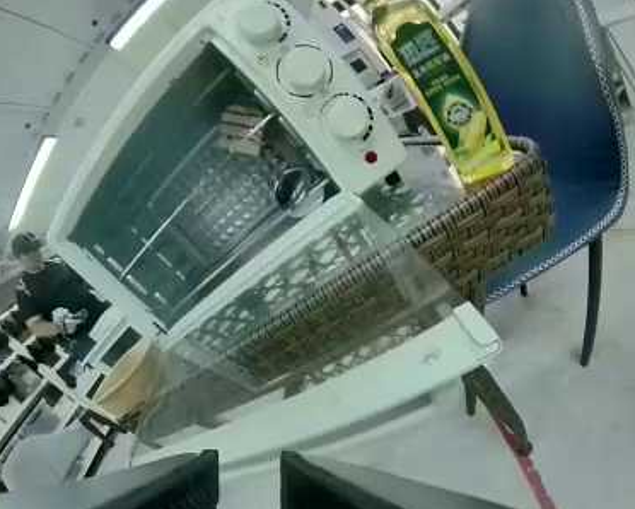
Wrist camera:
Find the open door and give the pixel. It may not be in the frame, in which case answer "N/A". (326, 298)
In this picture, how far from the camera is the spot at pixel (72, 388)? 1586 millimeters
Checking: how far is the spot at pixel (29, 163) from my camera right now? 1763 millimeters
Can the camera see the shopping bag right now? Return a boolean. False
